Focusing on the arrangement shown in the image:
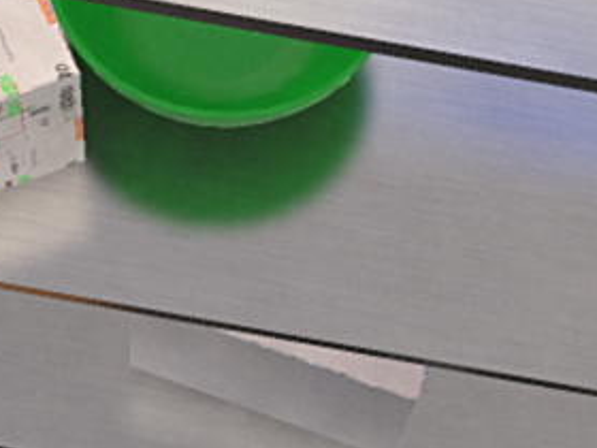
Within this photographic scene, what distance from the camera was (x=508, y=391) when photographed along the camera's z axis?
93.4 cm

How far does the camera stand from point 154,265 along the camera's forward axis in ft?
2.294

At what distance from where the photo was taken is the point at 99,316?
3.056 ft

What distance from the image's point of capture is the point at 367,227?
71.4cm

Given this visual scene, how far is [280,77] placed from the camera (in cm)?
73.3
